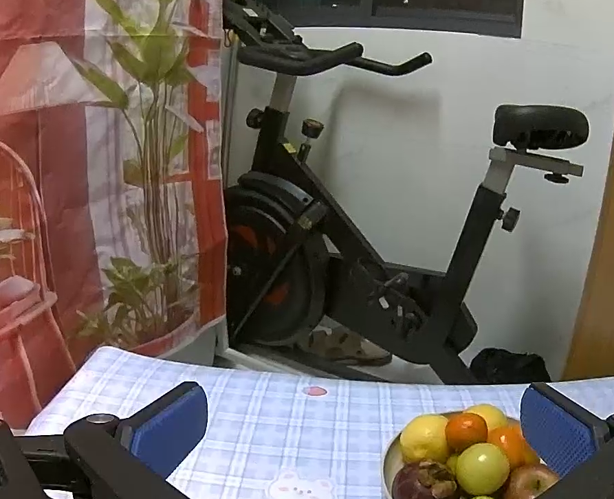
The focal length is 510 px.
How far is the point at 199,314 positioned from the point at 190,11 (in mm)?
727

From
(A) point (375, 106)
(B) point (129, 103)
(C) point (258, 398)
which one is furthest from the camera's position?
(A) point (375, 106)

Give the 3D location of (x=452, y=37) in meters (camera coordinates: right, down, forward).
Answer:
(0.369, -0.561, 1.228)

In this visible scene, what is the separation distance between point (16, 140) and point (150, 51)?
34.4 centimetres

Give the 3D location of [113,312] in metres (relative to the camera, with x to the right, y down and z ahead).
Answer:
(-0.419, 0.131, 1.045)

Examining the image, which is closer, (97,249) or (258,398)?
(258,398)

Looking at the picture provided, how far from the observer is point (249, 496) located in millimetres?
438

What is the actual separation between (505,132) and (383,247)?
2.244ft

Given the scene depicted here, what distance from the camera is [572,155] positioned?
1173mm

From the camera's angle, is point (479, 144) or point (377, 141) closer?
point (479, 144)

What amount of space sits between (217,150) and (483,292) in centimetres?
81.8

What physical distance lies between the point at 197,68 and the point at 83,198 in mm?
396

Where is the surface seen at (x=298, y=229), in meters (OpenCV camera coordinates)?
(-0.022, -0.050, 1.262)

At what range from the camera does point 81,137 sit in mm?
890

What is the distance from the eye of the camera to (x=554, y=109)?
2.701 feet

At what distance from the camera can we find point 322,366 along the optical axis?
1.458 metres

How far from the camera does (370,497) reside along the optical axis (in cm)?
43.6

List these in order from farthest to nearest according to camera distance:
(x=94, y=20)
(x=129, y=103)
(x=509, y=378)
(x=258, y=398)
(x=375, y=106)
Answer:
1. (x=375, y=106)
2. (x=509, y=378)
3. (x=129, y=103)
4. (x=94, y=20)
5. (x=258, y=398)

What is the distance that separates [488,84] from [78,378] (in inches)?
45.07

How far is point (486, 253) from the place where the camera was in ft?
4.441

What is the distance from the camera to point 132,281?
3.516 ft

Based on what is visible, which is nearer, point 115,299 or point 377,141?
point 115,299

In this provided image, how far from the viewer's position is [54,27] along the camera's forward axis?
771 mm
